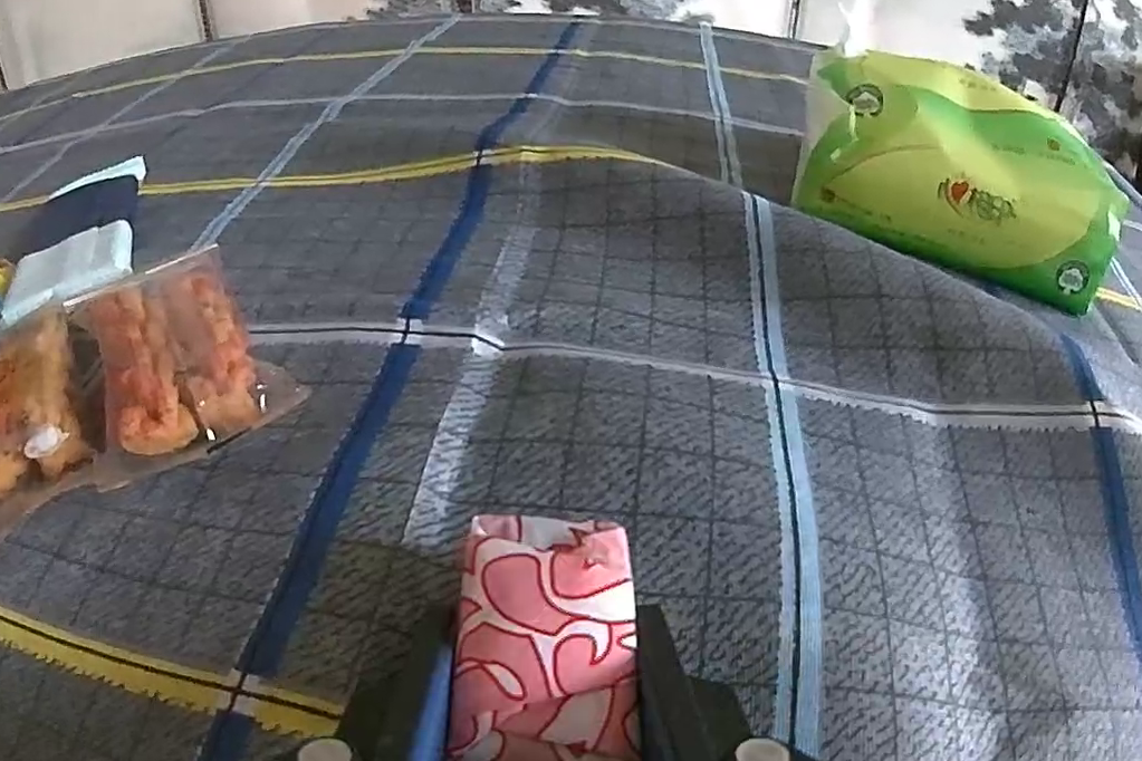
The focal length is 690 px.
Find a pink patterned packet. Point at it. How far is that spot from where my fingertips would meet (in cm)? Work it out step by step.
Where the fingertips would meet: pixel (545, 635), depth ≈ 12.9 cm
Pink patterned packet: pixel (543, 719), depth ≈ 9.7 cm
Ahead = object depth − fingertip depth = 9.7 − 12.9 = -3.2 cm
Right of the fingertips ≈ -0.1 cm
Down from the fingertips ≈ 0.4 cm
Distance = √(ahead² + right² + down²) = √((-3.2)² + (-0.1)² + 0.4²) = 3.2 cm
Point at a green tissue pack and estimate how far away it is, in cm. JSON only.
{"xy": [933, 160], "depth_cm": 20.1}
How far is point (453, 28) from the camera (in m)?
0.468
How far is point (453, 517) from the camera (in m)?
0.146
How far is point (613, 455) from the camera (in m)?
0.157
